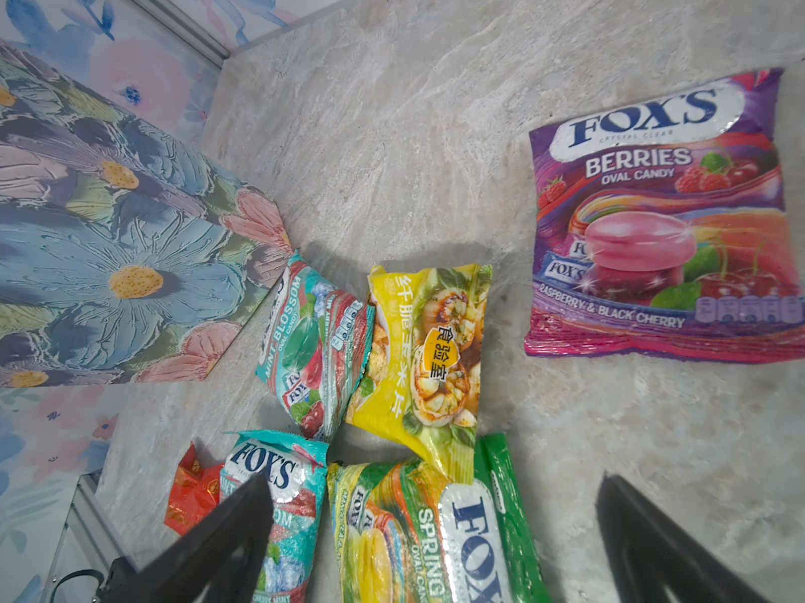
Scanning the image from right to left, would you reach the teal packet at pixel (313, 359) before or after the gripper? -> after
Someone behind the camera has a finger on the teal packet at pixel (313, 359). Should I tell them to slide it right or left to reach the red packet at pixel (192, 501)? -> left
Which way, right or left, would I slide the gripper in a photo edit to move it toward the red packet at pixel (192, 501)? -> left
